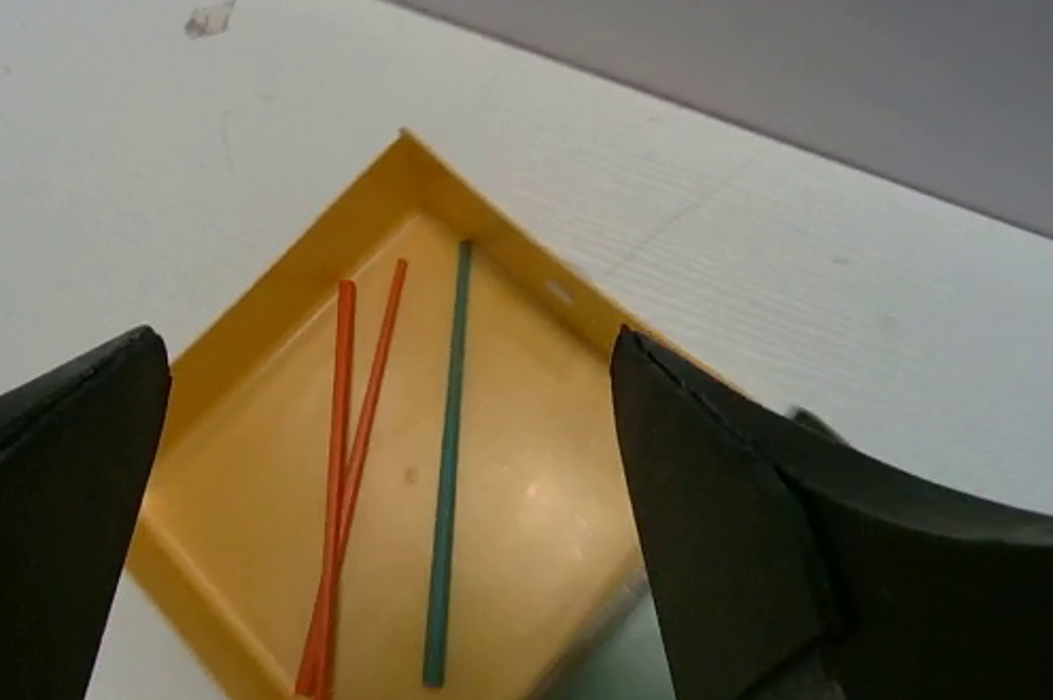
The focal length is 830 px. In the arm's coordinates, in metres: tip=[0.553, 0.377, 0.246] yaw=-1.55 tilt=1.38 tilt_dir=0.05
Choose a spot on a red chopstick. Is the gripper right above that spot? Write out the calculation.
Red chopstick: at (306, 679)
Going straight down, the gripper lands at: (482, 544)
Gap right in the picture ≈ -0.070 m
Gap up in the picture ≈ -0.050 m
Picture right, in the arm's axes = (cos(yaw), sin(yaw)) = (cos(-1.55), sin(-1.55)) = (0.021, -1.000)
Picture up, in the arm's axes = (-sin(yaw), cos(yaw)) = (1.000, 0.021)
Move = gap right · picture right + gap up · picture up = -0.070 · (0.021, -1.000) + (-0.050) · (1.000, 0.021) = (-0.051, 0.069) m
New position = tip + move = (0.553, 0.377) + (-0.051, 0.069) = (0.502, 0.446) m
Distance to move = √((-0.051)² + 0.069²) = 0.086 m
Lined up (within 0.02 m)? 0.086 ≥ 0.02, so no
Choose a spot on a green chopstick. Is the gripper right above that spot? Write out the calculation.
Green chopstick: at (444, 537)
Going straight down, the gripper lands at: (482, 544)
Gap right in the picture ≈ -0.015 m
Gap up in the picture ≈ 0.003 m
Picture right, in the arm's axes = (cos(yaw), sin(yaw)) = (cos(-1.55), sin(-1.55)) = (0.021, -1.000)
Picture up, in the arm's axes = (-sin(yaw), cos(yaw)) = (1.000, 0.021)
Move = gap right · picture right + gap up · picture up = -0.015 · (0.021, -1.000) + 0.003 · (1.000, 0.021) = (0.003, 0.015) m
New position = tip + move = (0.553, 0.377) + (0.003, 0.015) = (0.556, 0.392) m
Distance to move = √(0.003² + 0.015²) = 0.015 m
Lined up (within 0.02 m)? 0.015 < 0.02, so yes
